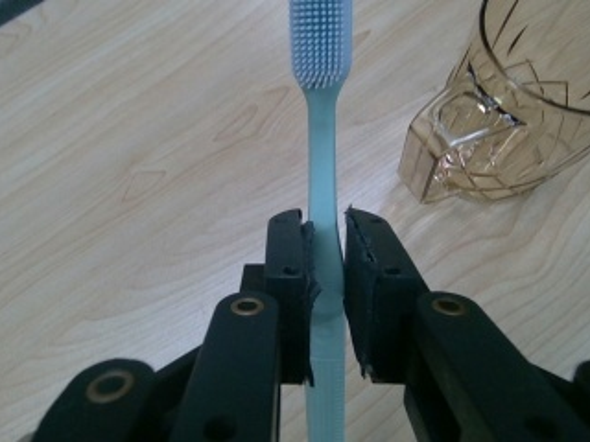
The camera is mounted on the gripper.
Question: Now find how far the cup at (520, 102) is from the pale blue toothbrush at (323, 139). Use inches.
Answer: 3.7 in

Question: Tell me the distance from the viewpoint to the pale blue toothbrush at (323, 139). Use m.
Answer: 0.100 m

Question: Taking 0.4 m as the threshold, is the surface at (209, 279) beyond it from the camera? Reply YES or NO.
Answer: NO

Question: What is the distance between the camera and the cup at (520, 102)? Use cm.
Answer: 15.0 cm

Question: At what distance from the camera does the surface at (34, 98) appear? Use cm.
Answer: 27.8 cm

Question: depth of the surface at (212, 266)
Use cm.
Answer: 23.4 cm

